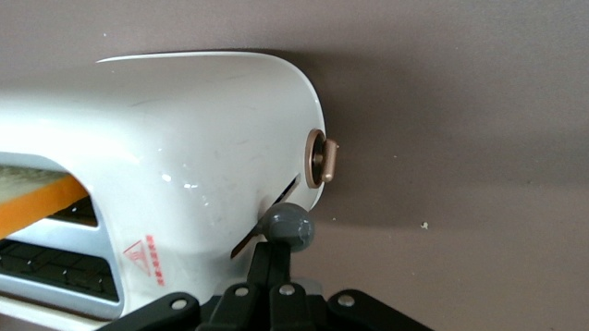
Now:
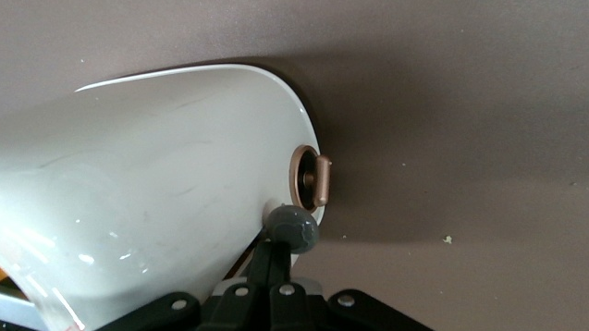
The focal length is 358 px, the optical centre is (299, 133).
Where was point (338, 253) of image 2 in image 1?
[326, 234]
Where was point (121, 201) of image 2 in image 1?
[194, 141]
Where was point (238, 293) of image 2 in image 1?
on the gripper
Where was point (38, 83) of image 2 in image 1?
[52, 51]
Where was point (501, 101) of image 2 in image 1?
[481, 109]
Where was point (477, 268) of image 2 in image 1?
[446, 252]
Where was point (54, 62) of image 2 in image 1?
[74, 33]
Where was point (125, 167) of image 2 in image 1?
[195, 116]
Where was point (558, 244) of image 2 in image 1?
[513, 233]
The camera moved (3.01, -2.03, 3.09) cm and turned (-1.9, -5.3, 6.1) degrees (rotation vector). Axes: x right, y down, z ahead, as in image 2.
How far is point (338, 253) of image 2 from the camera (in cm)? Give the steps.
In image 1: (326, 234)
Lens distortion: small
Without the rotation = (326, 234) rotated by (1.9, 5.3, -6.1) degrees = (369, 217)
Parallax in y = 217 − 253 = -36 px
Pixels from centre = 217 − 133 = 84 px
Depth = (focal length × move down − pixels from centre × move ahead) ÷ parallax = (358 × (-2.03) − 84 × 3.09) ÷ (-36) = (-726.74 − 259.56) ÷ (-36) = -986.3 ÷ (-36) = 27.4 cm
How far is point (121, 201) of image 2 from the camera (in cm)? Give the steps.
In image 1: (194, 141)
Lens distortion: small
Without the rotation = (194, 141) rotated by (1.9, 5.3, -6.1) degrees = (230, 138)
Parallax in x = 230 − 121 = 109 px
Pixels from centre = 230 − 299 = -69 px
Depth = (focal length × move right − pixels from centre × move ahead) ÷ parallax = (358 × 3.01 − (-69) × 3.09) ÷ 109 = (1077.58 − (-213.21)) ÷ 109 = 1290.79 ÷ 109 = 11.8 cm
